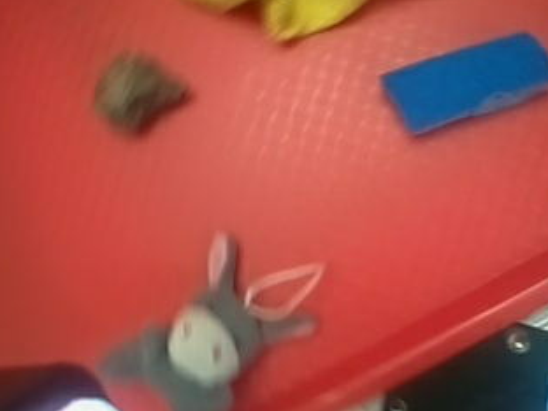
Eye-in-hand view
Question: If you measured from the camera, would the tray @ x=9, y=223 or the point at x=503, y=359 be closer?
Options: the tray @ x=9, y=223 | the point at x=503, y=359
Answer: the point at x=503, y=359

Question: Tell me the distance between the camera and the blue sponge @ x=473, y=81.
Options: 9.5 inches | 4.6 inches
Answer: 9.5 inches

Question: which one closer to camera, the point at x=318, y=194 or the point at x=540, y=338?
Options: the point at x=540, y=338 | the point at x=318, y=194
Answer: the point at x=540, y=338

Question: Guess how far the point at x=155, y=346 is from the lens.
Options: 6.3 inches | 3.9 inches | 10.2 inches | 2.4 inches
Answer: 10.2 inches

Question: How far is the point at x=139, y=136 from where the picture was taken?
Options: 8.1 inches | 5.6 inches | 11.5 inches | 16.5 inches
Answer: 11.5 inches

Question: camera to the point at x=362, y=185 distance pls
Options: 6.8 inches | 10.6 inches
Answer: 10.6 inches

